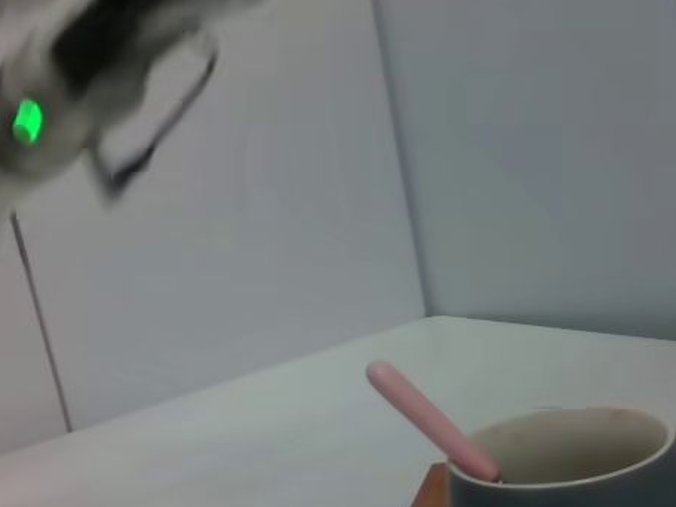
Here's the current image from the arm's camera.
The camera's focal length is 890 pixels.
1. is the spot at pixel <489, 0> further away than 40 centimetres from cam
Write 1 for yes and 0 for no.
1
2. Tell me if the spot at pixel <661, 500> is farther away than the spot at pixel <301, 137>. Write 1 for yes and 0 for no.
0
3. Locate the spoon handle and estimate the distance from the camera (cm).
<427, 421>, 32.2 centimetres
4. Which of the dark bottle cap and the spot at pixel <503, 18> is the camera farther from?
No dark bottle cap in view, so I can't say.
